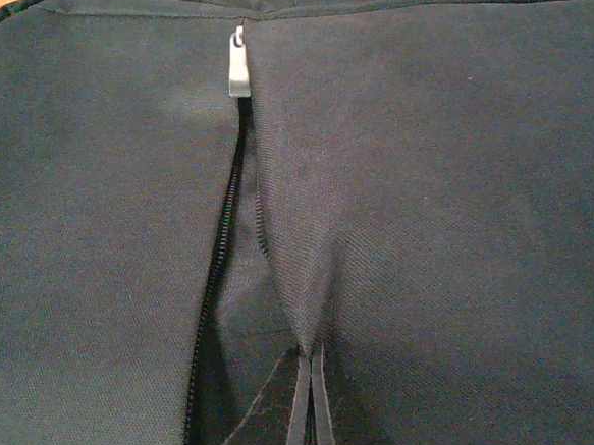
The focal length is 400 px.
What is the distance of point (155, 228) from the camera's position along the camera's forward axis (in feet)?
0.497

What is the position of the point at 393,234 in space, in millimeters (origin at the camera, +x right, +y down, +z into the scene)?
(35, 4, 144)

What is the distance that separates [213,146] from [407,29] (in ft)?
0.346

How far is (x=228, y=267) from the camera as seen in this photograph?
0.486ft

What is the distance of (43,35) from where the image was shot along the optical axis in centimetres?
19.3

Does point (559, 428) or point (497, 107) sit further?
point (497, 107)

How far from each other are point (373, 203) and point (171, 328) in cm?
8.3

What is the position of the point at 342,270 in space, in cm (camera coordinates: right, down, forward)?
(1.6, 1.6, 13.6)

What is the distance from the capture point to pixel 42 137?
17.3 cm

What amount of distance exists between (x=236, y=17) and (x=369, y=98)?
0.271 ft

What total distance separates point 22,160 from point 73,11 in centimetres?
8.6

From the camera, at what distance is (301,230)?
0.463 ft

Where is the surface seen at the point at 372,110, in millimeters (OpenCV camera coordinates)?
(32, -48, 169)

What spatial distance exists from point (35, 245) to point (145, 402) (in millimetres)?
74

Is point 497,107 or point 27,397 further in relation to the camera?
point 497,107

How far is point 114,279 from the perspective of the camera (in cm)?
14.2

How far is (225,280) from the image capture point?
0.145 m

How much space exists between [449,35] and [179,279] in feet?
0.532

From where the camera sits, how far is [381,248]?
0.141 metres

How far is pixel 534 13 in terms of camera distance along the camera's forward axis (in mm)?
191
